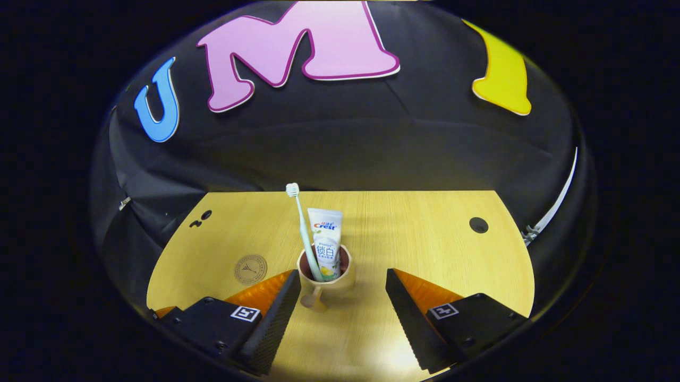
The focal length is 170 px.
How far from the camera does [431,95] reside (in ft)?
0.690

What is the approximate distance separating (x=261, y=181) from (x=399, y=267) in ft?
1.432

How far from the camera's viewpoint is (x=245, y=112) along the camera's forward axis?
0.262m

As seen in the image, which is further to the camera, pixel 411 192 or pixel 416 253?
pixel 411 192

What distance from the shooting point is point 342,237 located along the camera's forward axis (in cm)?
34.6

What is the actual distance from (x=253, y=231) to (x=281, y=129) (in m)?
0.294

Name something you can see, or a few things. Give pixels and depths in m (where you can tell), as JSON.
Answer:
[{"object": "toothbrush", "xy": [302, 228]}, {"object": "coaster", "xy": [251, 269], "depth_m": 0.301}, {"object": "cup", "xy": [325, 278], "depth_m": 0.224}]

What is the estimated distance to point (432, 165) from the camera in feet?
1.103

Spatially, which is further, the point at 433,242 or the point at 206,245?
the point at 206,245

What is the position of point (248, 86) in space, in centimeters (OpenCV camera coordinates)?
(-16.5, -22.3, 20.9)

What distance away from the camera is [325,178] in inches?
16.45

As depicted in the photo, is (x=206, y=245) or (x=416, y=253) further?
(x=206, y=245)

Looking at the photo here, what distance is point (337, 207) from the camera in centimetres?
42.1

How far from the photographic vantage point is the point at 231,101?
231 mm

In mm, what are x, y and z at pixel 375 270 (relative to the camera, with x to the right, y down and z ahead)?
(62, 152, 274)

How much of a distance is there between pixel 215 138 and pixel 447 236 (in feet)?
1.952

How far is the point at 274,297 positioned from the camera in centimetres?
8.7

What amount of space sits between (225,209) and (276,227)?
256 millimetres
